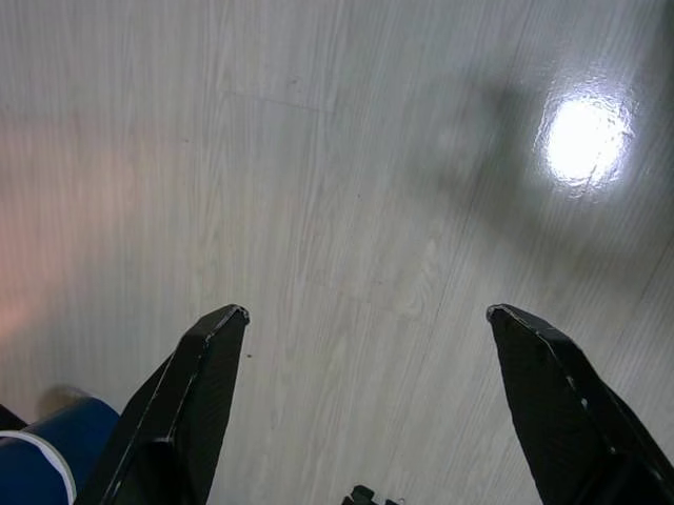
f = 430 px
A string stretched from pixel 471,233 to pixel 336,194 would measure 16.4 centimetres.
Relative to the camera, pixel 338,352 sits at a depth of 57.6 centimetres.
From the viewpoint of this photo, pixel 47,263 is 82.5 centimetres away.
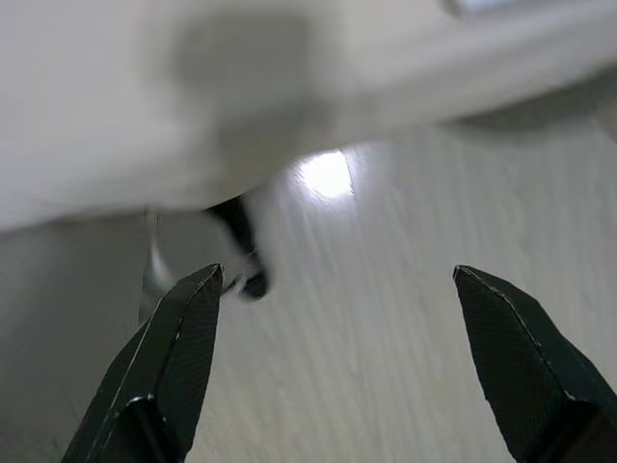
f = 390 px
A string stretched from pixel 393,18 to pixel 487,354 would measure 12.0 centimetres.
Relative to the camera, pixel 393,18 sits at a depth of 14.5 centimetres.
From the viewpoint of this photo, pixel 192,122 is 17.4 centimetres away.
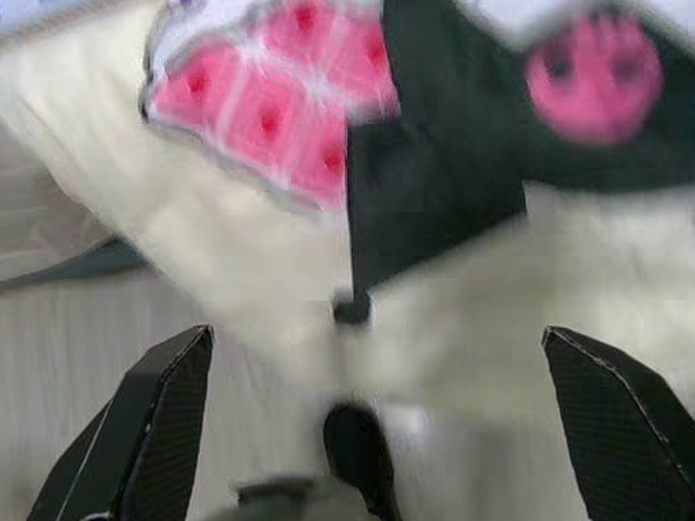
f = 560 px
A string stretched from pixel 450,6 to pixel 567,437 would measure 15.9 centimetres.
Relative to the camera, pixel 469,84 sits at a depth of 20.5 centimetres.
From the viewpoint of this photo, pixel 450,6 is 20.3 centimetres away.
